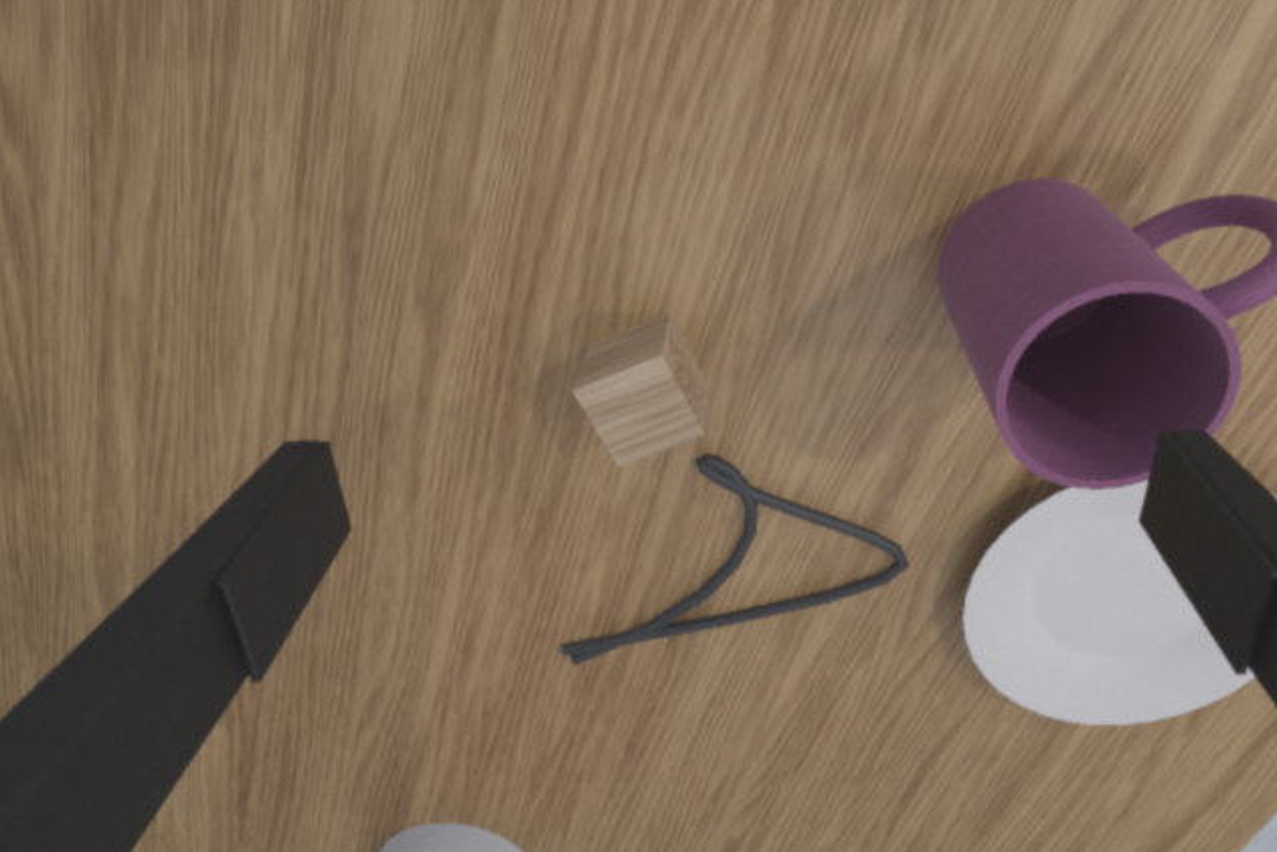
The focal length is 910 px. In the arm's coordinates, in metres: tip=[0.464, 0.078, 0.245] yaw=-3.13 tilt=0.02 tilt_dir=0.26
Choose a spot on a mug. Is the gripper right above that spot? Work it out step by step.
Mug: at (1108, 347)
Where the gripper would land: (752, 106)
Offset right in the image ≈ 0.123 m
Offset up in the image ≈ -0.077 m
Image right, in the arm's axes = (cos(yaw), sin(yaw)) = (cos(-3.13), sin(-3.13)) = (-1.000, -0.012)
Image up, in the arm's axes = (-sin(yaw), cos(yaw)) = (0.012, -1.000)
Move = offset right * image right + offset up * image up = 0.123 * (-1.000, -0.012) + (-0.077) * (0.012, -1.000) = (-0.124, 0.076) m
New position = tip + move = (0.464, 0.078) + (-0.124, 0.076) = (0.340, 0.154) m
Length of the move = sqrt((-0.124)^2 + 0.076^2) = 0.145 m
Lined up (within 0.02 m)? 0.145 >= 0.02, so no
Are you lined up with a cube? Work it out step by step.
Cube: at (644, 391)
Where the gripper would land: (752, 106)
Offset right in the image ≈ -0.038 m
Offset up in the image ≈ -0.092 m
Image right, in the arm's axes = (cos(yaw), sin(yaw)) = (cos(-3.13), sin(-3.13)) = (-1.000, -0.012)
Image up, in the arm's axes = (-sin(yaw), cos(yaw)) = (0.012, -1.000)
Move = offset right * image right + offset up * image up = -0.038 * (-1.000, -0.012) + (-0.092) * (0.012, -1.000) = (0.037, 0.092) m
New position = tip + move = (0.464, 0.078) + (0.037, 0.092) = (0.501, 0.170) m
Length of the move = sqrt(0.037^2 + 0.092^2) = 0.099 m
Lined up (within 0.02 m)? 0.099 >= 0.02, so no
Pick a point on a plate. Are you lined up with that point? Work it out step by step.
Plate: at (1091, 616)
Where the gripper would land: (752, 106)
Offset right in the image ≈ 0.150 m
Offset up in the image ≈ -0.223 m
Image right, in the arm's axes = (cos(yaw), sin(yaw)) = (cos(-3.13), sin(-3.13)) = (-1.000, -0.012)
Image up, in the arm's axes = (-sin(yaw), cos(yaw)) = (0.012, -1.000)
Move = offset right * image right + offset up * image up = 0.150 * (-1.000, -0.012) + (-0.223) * (0.012, -1.000) = (-0.153, 0.221) m
New position = tip + move = (0.464, 0.078) + (-0.153, 0.221) = (0.311, 0.299) m
Length of the move = sqrt((-0.153)^2 + 0.221^2) = 0.269 m
Lined up (within 0.02 m)? 0.269 >= 0.02, so no
